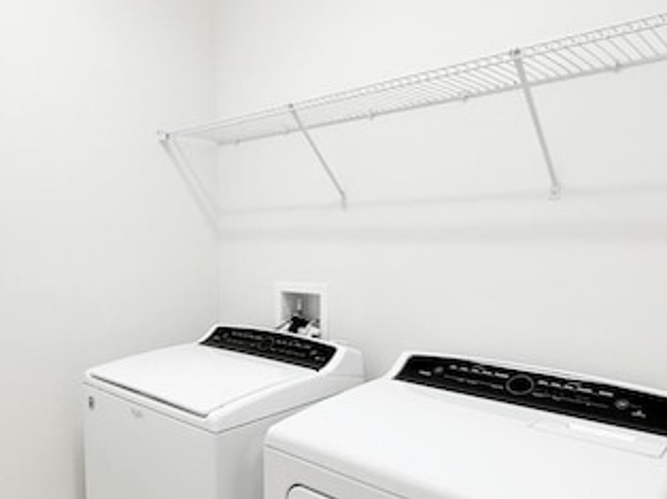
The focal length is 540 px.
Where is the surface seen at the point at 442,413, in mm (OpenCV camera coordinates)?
(248, 406, 1369)

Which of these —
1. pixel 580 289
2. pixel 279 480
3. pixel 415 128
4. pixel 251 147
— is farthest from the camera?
pixel 251 147

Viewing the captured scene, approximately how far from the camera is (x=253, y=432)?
54.9 inches

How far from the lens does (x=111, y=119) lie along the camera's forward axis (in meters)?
1.98

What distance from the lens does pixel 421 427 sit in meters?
1.26

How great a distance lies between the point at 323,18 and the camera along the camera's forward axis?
2078mm

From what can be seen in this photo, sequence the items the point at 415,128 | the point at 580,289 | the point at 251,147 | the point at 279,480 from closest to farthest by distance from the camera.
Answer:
1. the point at 279,480
2. the point at 580,289
3. the point at 415,128
4. the point at 251,147

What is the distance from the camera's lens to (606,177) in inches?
61.6

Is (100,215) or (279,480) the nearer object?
(279,480)

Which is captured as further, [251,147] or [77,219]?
[251,147]

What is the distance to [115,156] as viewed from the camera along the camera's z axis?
6.55 feet

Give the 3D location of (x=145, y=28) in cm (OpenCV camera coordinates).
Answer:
(-76, -86, 213)

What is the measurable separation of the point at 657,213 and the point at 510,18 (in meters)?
0.66

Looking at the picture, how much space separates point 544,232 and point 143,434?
1.26m

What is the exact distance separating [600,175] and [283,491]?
1122mm

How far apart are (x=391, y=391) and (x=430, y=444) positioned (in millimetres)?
360

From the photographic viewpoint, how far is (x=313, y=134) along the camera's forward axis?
211 centimetres

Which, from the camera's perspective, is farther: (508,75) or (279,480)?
(508,75)

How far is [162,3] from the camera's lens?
2.21m

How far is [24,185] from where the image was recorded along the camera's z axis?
1707mm

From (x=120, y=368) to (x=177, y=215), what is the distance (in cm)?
77

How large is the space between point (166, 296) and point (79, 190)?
1.85ft

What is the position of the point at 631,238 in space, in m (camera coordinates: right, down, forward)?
(0.71, -0.01, 1.53)
